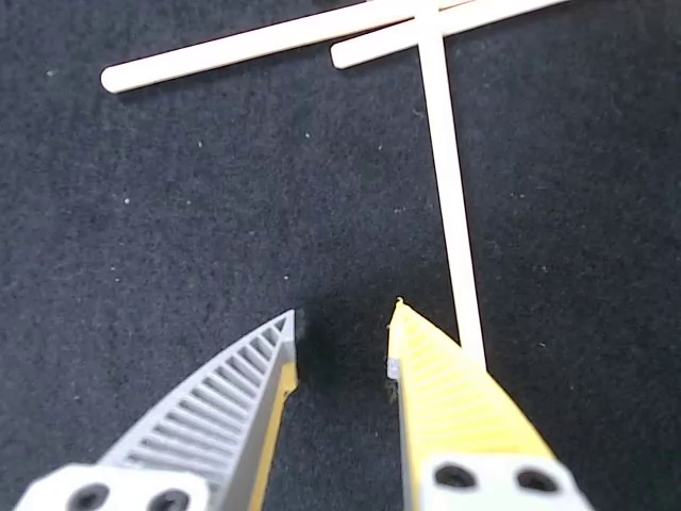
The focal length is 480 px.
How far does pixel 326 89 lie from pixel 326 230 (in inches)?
1.34

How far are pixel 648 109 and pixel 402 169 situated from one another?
6.0cm

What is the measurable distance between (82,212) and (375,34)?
84 mm

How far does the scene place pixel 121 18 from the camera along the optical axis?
0.118 m

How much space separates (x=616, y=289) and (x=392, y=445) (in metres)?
0.068

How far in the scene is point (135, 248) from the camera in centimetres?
12.3

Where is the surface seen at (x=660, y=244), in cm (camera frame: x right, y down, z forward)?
(8.0, -0.1, 11.8)

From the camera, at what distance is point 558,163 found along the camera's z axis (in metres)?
0.117

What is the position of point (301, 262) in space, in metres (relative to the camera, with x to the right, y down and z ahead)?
(-0.007, 0.003, 0.121)

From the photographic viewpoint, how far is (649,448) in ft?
0.402

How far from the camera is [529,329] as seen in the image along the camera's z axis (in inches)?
4.76

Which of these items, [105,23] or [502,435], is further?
[105,23]

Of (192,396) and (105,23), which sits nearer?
(192,396)

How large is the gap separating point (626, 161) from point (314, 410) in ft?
0.321

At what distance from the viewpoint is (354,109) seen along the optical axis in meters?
0.117

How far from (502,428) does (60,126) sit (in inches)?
4.72

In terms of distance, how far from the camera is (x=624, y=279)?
0.119 metres

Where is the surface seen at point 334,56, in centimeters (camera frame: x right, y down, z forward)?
(0.1, -4.6, 11.5)

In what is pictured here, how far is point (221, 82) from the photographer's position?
118mm

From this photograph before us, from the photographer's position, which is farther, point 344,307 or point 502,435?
point 344,307

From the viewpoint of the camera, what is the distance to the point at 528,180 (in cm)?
11.8
